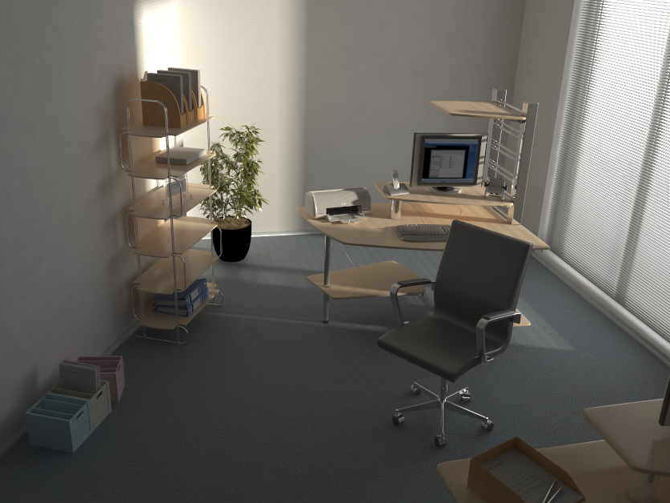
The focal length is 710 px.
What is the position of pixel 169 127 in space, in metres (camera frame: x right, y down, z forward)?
(-0.99, -0.74, 4.29)

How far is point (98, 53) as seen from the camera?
4010 mm

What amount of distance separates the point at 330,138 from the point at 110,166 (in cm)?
243

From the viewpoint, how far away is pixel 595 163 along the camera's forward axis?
212 inches

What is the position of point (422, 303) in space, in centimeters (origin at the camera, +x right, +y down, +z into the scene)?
(66, 39, 532)

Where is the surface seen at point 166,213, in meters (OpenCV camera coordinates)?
(-1.02, -0.23, 4.36)

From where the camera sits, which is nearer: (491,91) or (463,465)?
(463,465)

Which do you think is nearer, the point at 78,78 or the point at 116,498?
the point at 116,498

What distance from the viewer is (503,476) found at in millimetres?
2351

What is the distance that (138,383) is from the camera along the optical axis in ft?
13.8

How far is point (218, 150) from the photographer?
5361 mm

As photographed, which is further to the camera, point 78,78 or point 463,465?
point 78,78

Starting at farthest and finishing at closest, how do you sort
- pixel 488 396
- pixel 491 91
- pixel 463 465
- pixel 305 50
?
pixel 491 91
pixel 305 50
pixel 488 396
pixel 463 465

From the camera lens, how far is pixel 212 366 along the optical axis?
4415 mm

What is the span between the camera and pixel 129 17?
427cm

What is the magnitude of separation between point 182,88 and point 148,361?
5.52 feet

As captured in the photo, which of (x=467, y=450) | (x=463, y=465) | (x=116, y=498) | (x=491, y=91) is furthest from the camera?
(x=491, y=91)

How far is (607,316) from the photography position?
5199mm

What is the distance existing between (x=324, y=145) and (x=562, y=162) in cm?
204

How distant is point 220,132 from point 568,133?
2.90 metres

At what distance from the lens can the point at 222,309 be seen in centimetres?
512

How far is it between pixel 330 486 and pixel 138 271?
1.91 metres

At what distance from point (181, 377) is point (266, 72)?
280 cm
